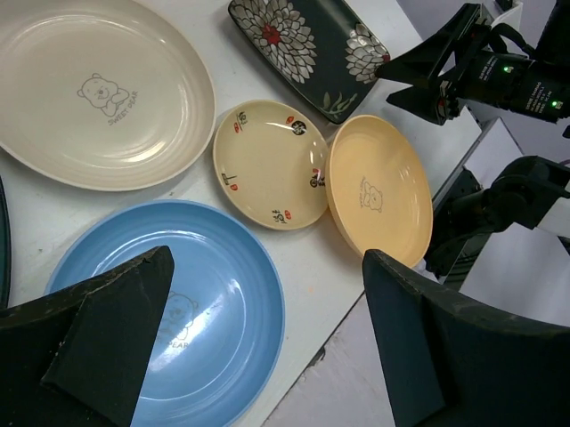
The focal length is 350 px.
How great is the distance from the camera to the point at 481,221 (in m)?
0.475

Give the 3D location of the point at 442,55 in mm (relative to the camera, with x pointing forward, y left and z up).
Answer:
(390, -185, 182)

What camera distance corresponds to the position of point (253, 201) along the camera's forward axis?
0.373 metres

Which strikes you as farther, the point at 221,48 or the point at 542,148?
the point at 542,148

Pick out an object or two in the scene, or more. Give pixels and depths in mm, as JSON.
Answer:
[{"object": "round blue plate", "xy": [215, 294], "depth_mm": 329}]

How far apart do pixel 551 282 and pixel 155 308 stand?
76.8 cm

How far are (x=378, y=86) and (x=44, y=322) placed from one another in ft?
1.786

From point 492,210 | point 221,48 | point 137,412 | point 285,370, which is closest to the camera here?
point 137,412

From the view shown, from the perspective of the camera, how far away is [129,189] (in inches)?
11.80

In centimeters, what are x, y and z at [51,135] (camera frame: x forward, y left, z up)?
(29.5, 19.3, 6.9)

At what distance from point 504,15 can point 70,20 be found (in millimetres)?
467

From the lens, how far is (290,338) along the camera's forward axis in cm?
36.1

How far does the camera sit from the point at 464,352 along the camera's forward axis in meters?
0.068

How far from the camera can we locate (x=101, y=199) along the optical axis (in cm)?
30.4

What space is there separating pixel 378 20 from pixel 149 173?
478mm

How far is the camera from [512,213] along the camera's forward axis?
17.03 inches

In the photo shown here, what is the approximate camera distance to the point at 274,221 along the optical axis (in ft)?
1.226

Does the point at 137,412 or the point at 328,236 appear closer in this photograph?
the point at 137,412
